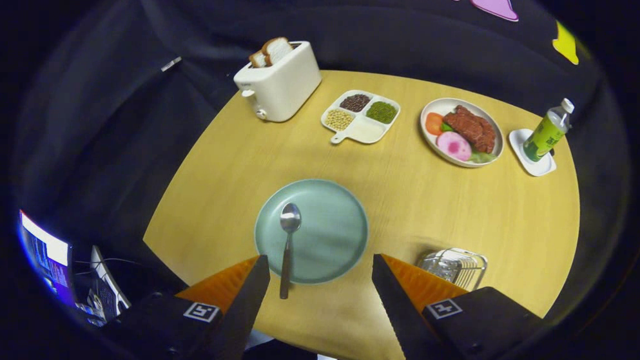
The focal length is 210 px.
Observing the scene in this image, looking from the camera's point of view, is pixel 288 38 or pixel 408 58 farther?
pixel 288 38

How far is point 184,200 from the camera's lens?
0.473 meters

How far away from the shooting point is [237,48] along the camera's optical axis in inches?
24.76

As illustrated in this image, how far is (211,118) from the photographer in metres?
0.966

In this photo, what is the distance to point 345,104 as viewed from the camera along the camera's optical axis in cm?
50.5

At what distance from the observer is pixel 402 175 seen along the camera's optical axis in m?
0.381

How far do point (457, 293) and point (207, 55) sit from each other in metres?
1.037

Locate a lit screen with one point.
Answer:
[46,257]

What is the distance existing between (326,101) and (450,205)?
0.437 m

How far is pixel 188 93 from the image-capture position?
2.577ft

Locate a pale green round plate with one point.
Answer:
(330,221)

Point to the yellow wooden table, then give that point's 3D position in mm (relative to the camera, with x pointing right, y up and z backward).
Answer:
(452, 208), at (236, -60, -320)

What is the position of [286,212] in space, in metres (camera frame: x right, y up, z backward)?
(-0.062, -0.070, -0.384)

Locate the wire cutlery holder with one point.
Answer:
[454,265]

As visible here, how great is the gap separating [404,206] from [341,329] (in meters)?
0.270

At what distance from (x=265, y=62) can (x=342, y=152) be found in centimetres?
31.8

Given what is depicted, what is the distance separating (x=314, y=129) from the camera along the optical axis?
19.61 inches

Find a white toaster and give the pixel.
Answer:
[278,81]

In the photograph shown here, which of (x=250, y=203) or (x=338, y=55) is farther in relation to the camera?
(x=338, y=55)

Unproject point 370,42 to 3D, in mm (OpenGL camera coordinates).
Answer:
(146, 457, -476)

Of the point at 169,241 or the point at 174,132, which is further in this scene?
the point at 174,132

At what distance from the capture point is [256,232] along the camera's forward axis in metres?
0.358

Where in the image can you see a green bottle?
(548, 131)
